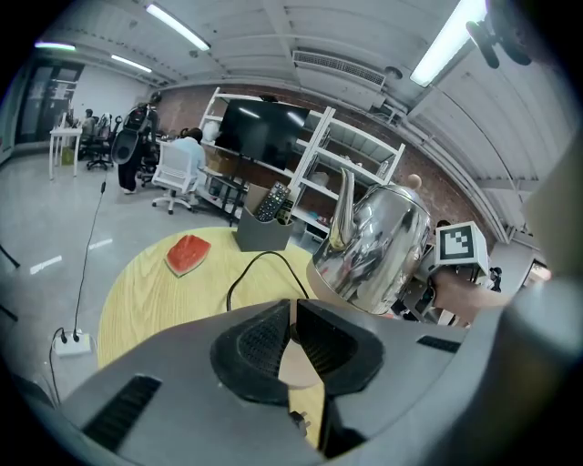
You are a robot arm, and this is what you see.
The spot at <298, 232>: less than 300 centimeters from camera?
yes
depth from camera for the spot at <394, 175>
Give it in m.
1.886
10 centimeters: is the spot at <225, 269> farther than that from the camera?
yes
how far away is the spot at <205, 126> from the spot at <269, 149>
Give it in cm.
143.7
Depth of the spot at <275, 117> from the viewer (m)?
1.257
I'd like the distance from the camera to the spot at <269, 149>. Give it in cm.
138.2
